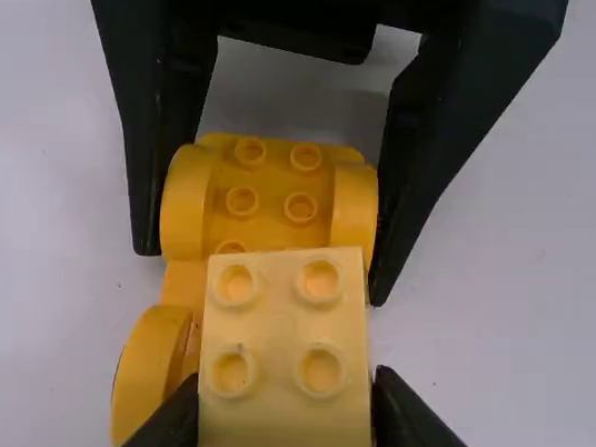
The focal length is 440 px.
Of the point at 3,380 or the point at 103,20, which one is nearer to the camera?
the point at 103,20

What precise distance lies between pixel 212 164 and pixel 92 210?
0.05 meters

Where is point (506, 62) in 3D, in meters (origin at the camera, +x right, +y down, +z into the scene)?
(0.043, -0.033, 0.091)

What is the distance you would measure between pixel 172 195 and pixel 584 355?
12.7 cm

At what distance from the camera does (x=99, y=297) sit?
12.9 centimetres

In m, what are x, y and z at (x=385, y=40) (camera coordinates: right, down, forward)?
(0.035, -0.073, 0.175)

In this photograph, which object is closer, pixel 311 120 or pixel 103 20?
pixel 103 20

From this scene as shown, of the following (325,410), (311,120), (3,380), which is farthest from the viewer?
(311,120)

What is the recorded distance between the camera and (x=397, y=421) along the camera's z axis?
72mm

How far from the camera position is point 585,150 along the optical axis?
0.521 ft

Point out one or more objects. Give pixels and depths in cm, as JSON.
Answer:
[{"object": "pale yellow four-stud block", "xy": [284, 325], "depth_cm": 8.1}]

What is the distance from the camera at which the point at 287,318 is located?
3.22 inches

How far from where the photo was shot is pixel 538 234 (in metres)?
0.14

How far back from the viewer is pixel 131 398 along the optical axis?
89mm

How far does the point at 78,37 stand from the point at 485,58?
15.3 cm

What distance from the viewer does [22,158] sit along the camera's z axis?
14.7 cm

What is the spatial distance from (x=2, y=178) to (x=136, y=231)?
0.207 ft

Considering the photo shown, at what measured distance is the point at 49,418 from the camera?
0.12 metres
